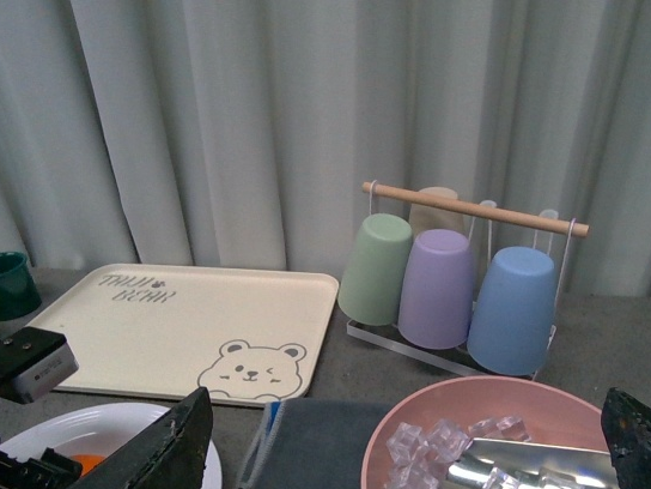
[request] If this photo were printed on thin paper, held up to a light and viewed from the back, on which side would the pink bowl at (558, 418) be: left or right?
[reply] left
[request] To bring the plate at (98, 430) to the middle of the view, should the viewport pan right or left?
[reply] left
